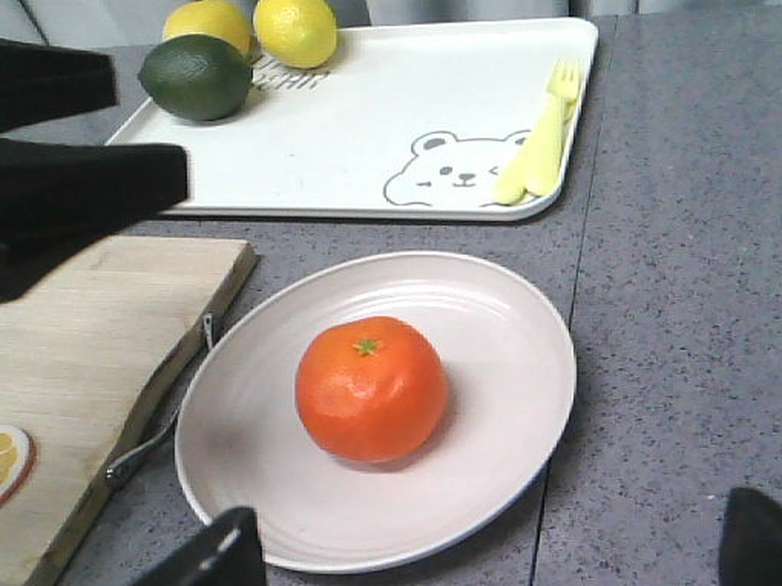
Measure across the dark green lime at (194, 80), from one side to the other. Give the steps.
Real size ≈ 6.8 cm
Edge pixels: (177, 115), (215, 39)
Size in pixels = √((215 − 177)² + (115 − 39)²) = 85 px
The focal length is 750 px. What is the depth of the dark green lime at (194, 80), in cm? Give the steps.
Depth = focal length × real size / size in pixels = 750 × 6.8 / 85 = 60.0 cm
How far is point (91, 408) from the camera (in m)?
0.405
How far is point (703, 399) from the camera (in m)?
0.369
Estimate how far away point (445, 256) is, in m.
0.431
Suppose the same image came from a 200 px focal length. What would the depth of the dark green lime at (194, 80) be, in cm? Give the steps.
Depth = focal length × real size / size in pixels = 200 × 6.8 / 85 = 16.0 cm
